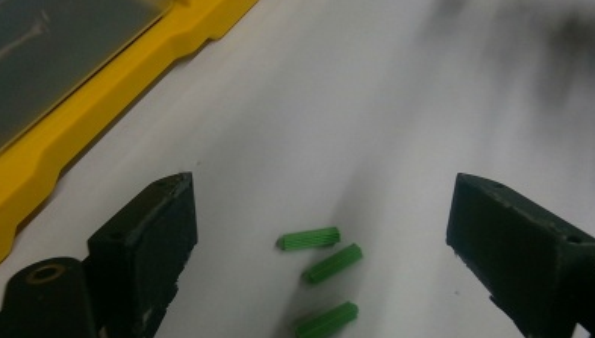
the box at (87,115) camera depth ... 133 millimeters.
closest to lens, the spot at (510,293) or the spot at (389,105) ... The spot at (510,293).
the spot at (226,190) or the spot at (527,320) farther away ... The spot at (226,190).
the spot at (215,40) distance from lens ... 198 millimeters.
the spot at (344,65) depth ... 201 millimeters.
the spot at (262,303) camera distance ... 130 millimeters.
